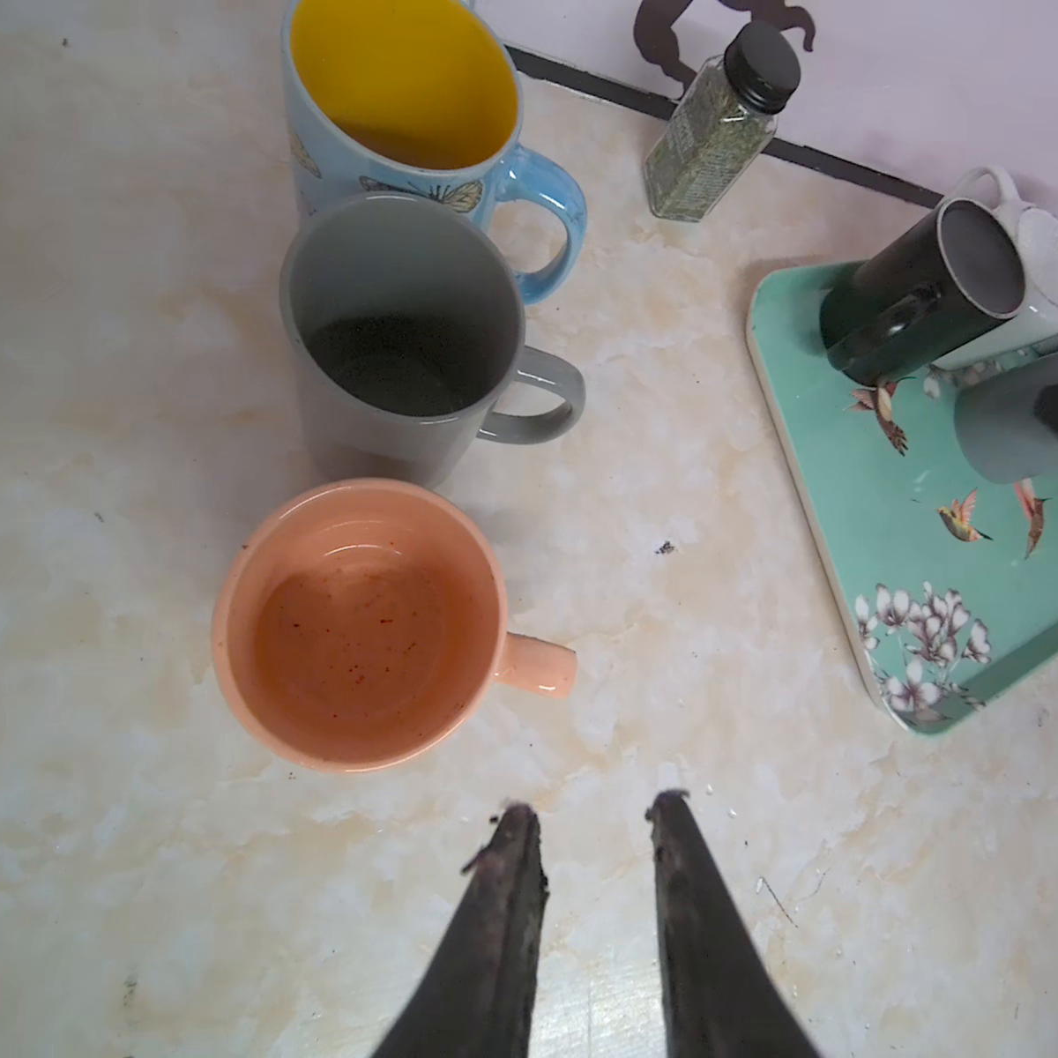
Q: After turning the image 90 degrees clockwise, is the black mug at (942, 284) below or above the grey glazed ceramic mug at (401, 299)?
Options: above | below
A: below
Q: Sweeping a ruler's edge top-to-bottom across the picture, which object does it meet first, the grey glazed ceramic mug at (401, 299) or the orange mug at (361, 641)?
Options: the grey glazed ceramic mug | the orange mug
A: the grey glazed ceramic mug
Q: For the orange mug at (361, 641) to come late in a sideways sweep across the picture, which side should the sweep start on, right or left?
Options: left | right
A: right
